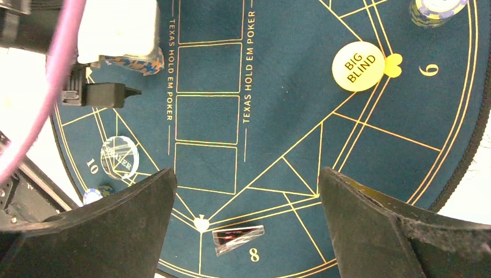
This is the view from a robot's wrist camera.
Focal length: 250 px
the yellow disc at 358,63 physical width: 5.0 cm.
